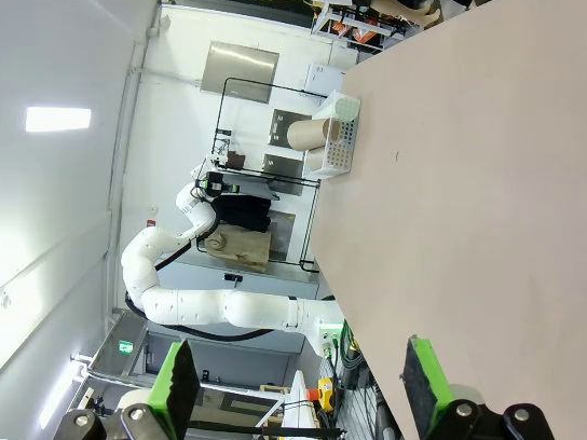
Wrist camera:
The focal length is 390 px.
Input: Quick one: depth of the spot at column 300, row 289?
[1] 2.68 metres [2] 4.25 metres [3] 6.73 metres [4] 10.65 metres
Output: 2
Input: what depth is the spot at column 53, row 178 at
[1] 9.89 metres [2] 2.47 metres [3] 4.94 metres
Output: 2
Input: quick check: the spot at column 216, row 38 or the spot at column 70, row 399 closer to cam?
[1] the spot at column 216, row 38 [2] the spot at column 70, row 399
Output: 2
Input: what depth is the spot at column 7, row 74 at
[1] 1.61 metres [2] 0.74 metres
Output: 1
